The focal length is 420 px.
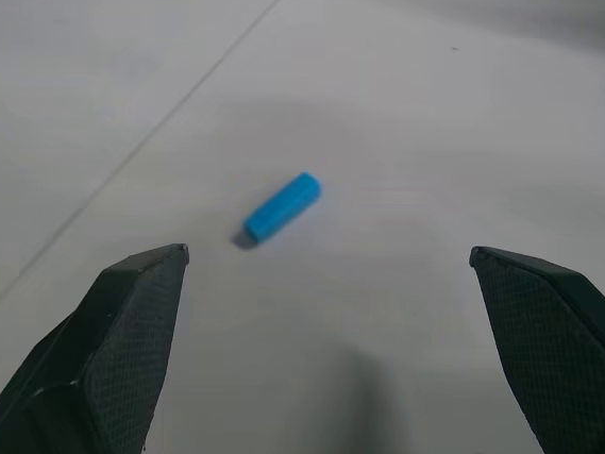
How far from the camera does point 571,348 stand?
0.067 meters

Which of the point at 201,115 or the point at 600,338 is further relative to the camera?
the point at 201,115

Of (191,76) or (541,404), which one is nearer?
(541,404)

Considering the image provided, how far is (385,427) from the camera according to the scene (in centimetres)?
11.1

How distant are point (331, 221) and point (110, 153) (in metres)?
0.106

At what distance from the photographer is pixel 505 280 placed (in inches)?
3.43

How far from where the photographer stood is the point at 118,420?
63 millimetres

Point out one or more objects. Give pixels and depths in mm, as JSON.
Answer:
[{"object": "cap", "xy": [282, 205], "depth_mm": 154}]

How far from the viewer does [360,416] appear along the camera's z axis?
113 millimetres

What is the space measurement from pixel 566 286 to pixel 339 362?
0.067 meters

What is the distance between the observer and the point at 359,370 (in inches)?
4.71

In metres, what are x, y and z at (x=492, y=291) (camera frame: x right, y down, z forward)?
(0.042, 0.014, 0.093)

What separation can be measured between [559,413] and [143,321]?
7.2 cm

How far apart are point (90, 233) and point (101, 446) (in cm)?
12.0

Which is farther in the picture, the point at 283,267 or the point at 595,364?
the point at 283,267

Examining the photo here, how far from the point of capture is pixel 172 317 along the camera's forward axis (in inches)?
3.54

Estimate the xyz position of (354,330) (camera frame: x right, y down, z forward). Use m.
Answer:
(0.016, 0.031, 0.126)

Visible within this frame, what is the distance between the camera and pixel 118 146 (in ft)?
0.616
